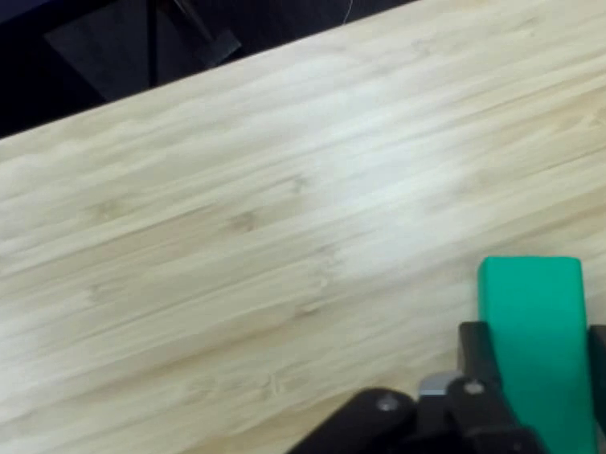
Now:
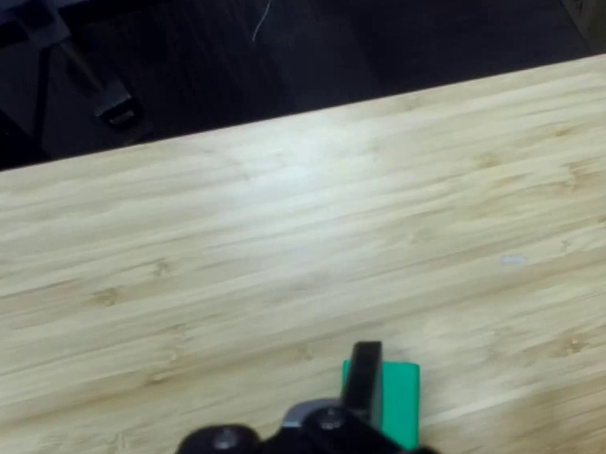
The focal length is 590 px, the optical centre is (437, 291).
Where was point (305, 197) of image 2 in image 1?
[455, 86]
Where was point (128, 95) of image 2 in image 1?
[238, 43]
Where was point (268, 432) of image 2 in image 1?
[444, 365]
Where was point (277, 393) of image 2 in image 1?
[448, 317]
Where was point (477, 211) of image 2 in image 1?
out of view
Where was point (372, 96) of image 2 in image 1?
hidden
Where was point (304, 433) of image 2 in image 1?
on the gripper
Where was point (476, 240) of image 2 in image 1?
out of view
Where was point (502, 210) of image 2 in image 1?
out of view
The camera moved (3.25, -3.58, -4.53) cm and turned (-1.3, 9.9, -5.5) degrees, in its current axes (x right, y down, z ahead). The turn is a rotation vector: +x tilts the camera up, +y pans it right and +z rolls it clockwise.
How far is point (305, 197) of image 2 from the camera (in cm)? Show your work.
Same point in image 1: (455, 86)
Lens distortion: small
Corrected for the turn = (455, 86) rotated by (1.3, -9.9, 5.5) degrees = (373, 67)
Parallax in y = 67 - 197 = -130 px
Pixels from centre = 67 - 291 = -224 px
Depth = (focal length * move down - pixels from centre * move ahead) / parallax = (590 * (-3.58) - (-224) * (-4.53)) / (-130) = (-2112.2 - 1014.72) / (-130) = -3126.92 / (-130) = 24.1 cm
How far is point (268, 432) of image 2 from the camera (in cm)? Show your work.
Same point in image 1: (444, 365)
Lens distortion: small
Corrected for the turn = (444, 365) rotated by (1.3, -9.9, 5.5) degrees = (335, 348)
Parallax in y = 348 - 432 = -84 px
Pixels from centre = 348 - 291 = 57 px
Depth = (focal length * move down - pixels from centre * move ahead) / parallax = (590 * (-3.58) - 57 * (-4.53)) / (-84) = (-2112.2 - (-258.21)) / (-84) = -1853.99 / (-84) = 22.1 cm
